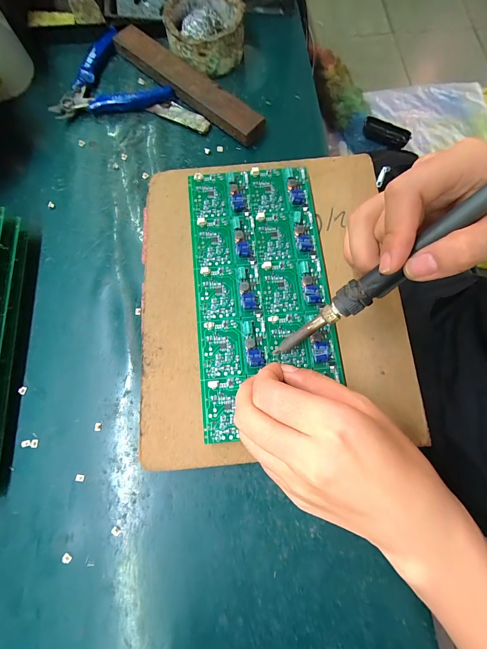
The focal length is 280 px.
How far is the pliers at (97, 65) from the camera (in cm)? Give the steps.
Edges: (48, 110), (114, 47)
Real size parallel to the image plane ≈ 10.1 cm
Size in pixels = √((114 − 48)² + (110 − 47)²) = 91 px
Distance = focal length × real size / size in pixels = 280 × 10.1 / 91 = 31.1 cm
